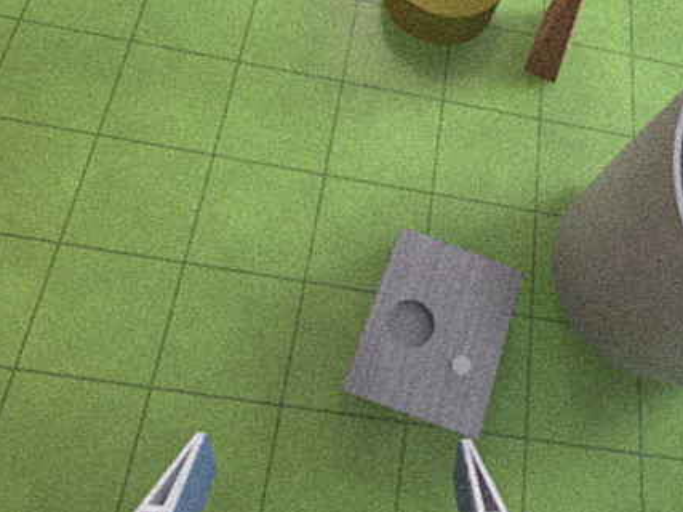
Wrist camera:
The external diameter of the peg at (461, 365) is 0.007 m.
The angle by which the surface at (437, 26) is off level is 90°.
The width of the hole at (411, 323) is 0.019 m.
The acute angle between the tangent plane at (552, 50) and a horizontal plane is 90°.
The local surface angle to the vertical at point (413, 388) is 90°.
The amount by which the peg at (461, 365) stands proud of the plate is 0.006 m.
